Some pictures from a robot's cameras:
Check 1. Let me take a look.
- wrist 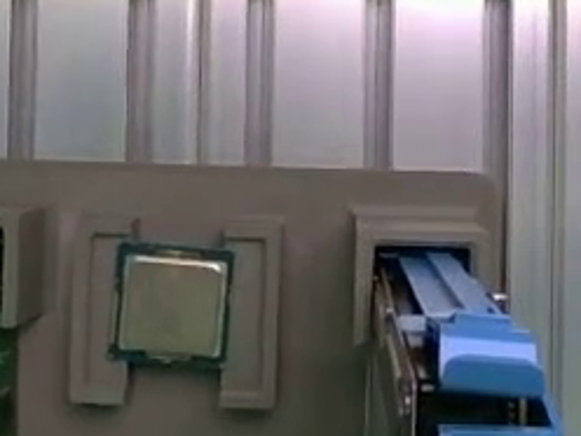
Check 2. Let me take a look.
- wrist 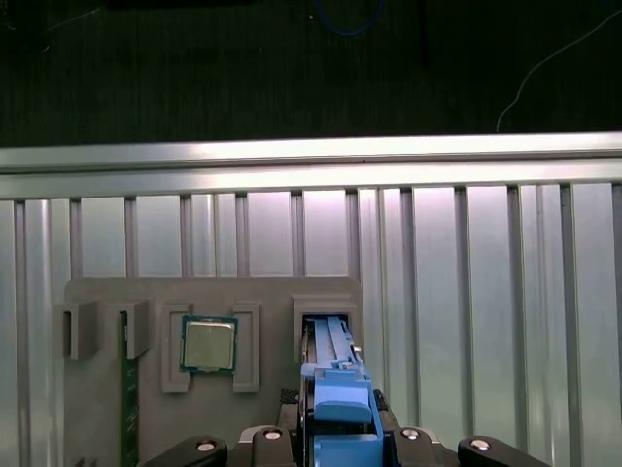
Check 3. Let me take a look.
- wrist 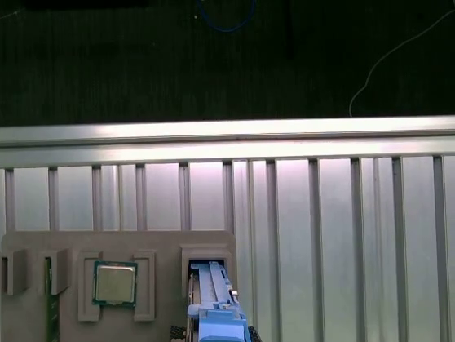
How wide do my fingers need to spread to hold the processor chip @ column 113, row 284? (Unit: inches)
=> 1.4 in
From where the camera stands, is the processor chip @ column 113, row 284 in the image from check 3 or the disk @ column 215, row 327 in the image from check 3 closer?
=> The disk
